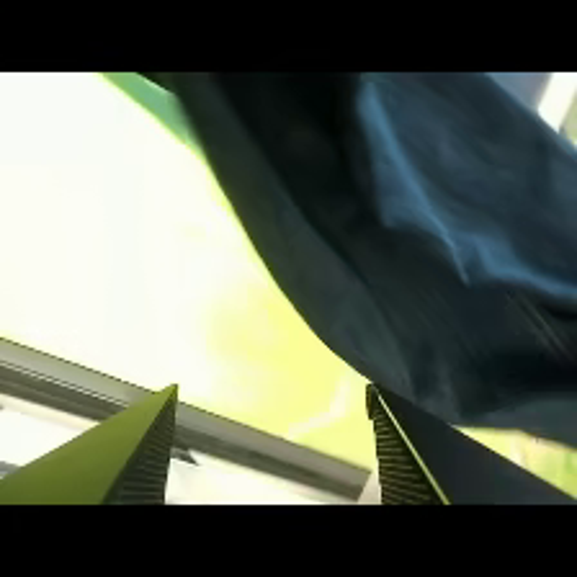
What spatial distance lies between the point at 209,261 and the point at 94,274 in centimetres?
6.9

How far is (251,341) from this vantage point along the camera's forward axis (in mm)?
399

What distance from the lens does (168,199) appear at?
356 mm

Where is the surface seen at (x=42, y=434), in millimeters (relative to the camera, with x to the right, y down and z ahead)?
(-129, 77, 352)

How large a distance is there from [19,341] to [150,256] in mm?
86

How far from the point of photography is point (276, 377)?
41.2 cm

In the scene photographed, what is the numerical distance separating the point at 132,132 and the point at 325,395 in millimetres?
217

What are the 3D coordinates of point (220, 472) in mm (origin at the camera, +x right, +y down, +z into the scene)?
(-32, 114, 406)

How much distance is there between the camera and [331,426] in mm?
440

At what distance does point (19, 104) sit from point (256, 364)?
20.5 centimetres

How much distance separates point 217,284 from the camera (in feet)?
1.25

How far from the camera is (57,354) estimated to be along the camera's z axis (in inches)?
13.76

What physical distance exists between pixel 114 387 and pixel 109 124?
0.493 feet

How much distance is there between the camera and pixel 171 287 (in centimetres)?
36.8

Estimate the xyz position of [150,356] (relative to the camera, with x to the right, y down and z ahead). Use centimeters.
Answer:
(-7.1, 3.5, 37.1)

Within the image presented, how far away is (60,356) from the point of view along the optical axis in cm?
35.0

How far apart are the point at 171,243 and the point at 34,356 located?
0.10m

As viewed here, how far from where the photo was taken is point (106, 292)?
0.35 meters
